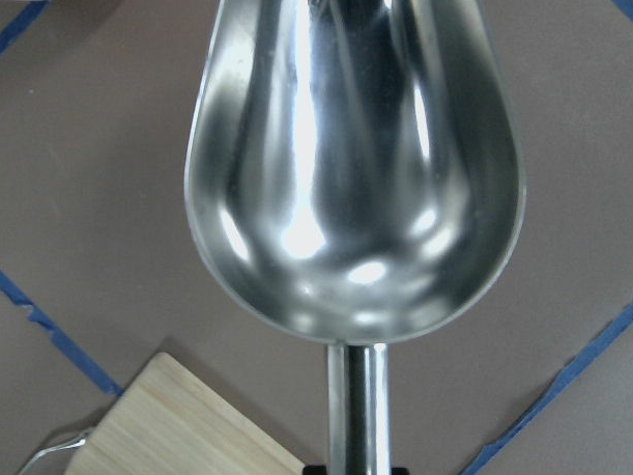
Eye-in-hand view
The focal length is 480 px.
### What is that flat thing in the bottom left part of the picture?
It looks like a light wooden board.

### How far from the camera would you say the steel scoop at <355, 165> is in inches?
5.5

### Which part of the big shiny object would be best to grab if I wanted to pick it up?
Its narrow handle.

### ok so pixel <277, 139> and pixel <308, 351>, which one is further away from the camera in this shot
pixel <308, 351>

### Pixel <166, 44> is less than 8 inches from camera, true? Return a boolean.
false

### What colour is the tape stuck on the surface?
The tape is blue.

